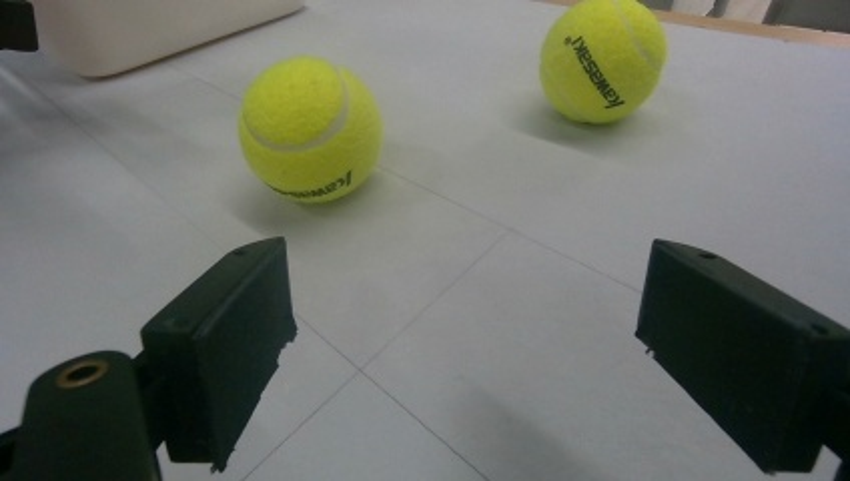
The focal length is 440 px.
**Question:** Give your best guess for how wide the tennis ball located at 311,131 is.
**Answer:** 62 mm

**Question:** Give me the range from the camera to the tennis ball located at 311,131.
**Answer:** 180 mm

